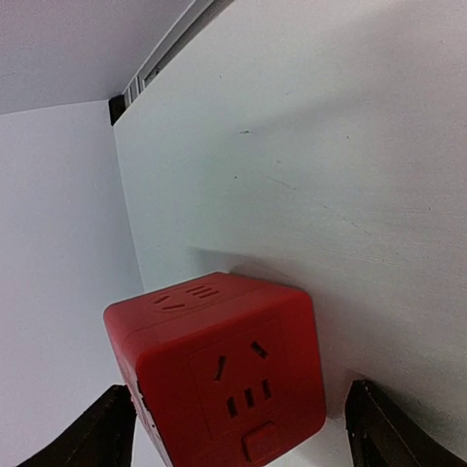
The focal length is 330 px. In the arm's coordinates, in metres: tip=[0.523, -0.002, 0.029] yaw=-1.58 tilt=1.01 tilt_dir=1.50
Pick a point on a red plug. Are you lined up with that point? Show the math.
Red plug: at (216, 350)
Where the gripper would land, going straight down: (241, 404)
Error right in the image ≈ -0.005 m
Error up in the image ≈ 0.022 m
Image right, in the arm's axes = (cos(yaw), sin(yaw)) = (cos(-1.58), sin(-1.58)) = (-0.009, -1.000)
Image up, in the arm's axes = (-sin(yaw), cos(yaw)) = (1.000, -0.009)
Move = error right * image right + error up * image up = -0.005 * (-0.009, -1.000) + 0.022 * (1.000, -0.009) = (0.022, 0.005) m
Target = tip + move = (0.523, -0.002) + (0.022, 0.005) = (0.545, 0.003) m
Length of the move = sqrt(0.022^2 + 0.005^2) = 0.023 m
Lined up (within 0.02 m)? 0.023 >= 0.02, so no
